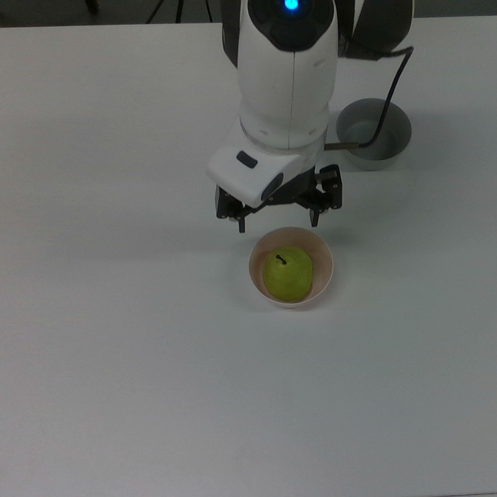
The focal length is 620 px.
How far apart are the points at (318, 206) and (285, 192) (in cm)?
9.1
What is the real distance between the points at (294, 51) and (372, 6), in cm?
12.1
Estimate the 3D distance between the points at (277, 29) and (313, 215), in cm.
32.0
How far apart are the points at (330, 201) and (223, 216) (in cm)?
12.9
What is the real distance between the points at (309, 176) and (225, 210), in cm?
12.2
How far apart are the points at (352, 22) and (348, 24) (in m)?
0.004
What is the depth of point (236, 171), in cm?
58.5
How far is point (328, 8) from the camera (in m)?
0.487
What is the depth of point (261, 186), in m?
0.581
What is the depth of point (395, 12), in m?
0.560
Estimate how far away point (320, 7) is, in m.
0.491
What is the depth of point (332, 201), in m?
0.739
